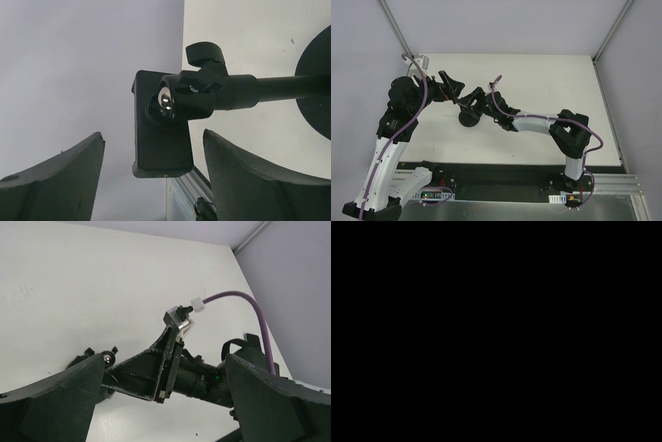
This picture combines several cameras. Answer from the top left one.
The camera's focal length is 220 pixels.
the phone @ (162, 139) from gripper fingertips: 0.6 inches.
